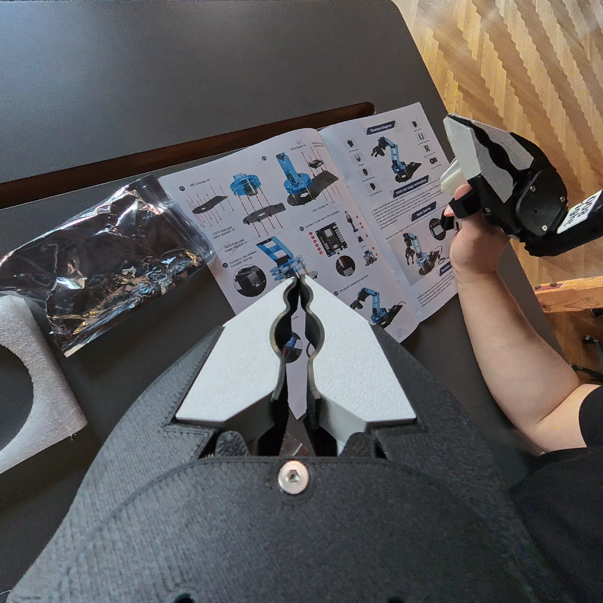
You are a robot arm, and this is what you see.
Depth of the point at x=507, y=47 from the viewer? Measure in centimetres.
about 262.2 cm
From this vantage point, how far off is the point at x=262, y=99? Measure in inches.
about 12.0 in
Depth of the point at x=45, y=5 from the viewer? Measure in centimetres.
about 23.7 cm
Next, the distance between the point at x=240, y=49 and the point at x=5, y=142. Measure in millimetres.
about 260 mm
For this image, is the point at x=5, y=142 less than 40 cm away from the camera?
yes
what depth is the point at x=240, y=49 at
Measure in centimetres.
about 30.4 cm
